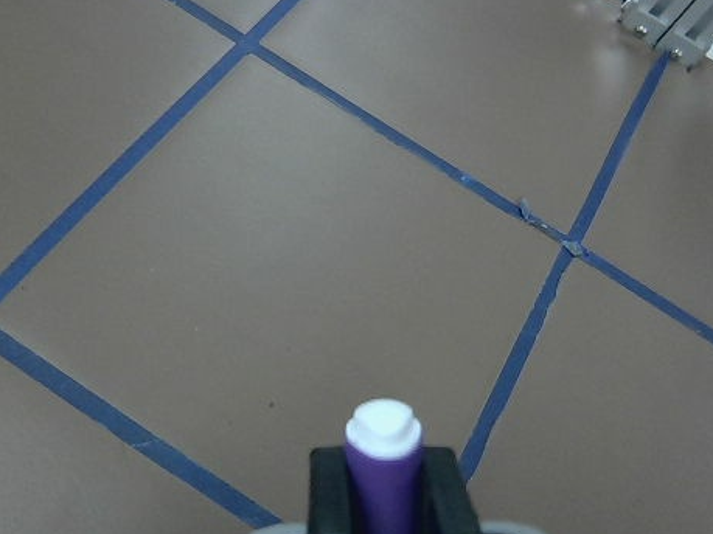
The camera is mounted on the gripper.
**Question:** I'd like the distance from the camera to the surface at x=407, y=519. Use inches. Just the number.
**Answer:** 5.8

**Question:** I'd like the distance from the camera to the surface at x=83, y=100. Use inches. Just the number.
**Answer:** 16.1

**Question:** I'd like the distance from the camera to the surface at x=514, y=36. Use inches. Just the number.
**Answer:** 20.9

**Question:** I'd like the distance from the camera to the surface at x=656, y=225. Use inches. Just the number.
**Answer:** 19.0

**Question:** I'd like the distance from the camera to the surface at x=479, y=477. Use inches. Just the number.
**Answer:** 14.7

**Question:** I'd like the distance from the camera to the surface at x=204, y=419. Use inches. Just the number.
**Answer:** 13.8

